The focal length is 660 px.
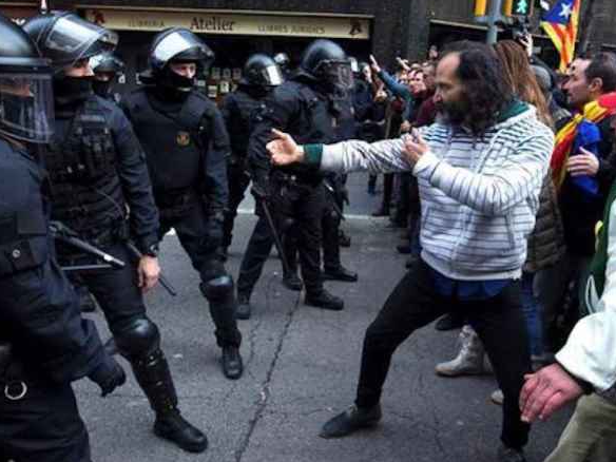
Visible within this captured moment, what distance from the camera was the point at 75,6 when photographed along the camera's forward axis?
16106 millimetres

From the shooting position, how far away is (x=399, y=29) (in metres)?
15.7

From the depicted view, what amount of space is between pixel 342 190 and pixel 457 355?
2452 mm

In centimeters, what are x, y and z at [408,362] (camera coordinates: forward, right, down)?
(417, 65, 84)

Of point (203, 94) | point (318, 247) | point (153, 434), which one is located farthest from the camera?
point (318, 247)

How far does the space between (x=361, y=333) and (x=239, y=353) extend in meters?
0.95

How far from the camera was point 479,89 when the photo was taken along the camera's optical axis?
2.61 meters

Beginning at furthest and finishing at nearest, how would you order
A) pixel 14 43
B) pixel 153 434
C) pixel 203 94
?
pixel 203 94, pixel 153 434, pixel 14 43

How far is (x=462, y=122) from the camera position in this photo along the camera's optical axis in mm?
2692

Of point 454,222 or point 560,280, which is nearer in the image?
point 454,222

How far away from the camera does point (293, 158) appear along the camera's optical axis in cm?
284

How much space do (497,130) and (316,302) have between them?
9.16 ft

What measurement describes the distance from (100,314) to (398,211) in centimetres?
373

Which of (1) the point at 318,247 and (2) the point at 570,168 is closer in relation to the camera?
(2) the point at 570,168

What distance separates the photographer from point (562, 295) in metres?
3.79

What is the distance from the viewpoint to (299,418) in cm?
345

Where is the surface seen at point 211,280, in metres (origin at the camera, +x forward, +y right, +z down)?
(3.92, -0.58, 0.29)

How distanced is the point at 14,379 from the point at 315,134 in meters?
3.61

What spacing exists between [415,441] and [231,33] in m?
14.7

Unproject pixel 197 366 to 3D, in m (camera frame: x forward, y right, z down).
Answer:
(4.07, -0.69, 0.85)

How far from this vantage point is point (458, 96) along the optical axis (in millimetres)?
2649

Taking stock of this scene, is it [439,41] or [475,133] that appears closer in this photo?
[475,133]

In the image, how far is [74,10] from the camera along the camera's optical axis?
632 inches
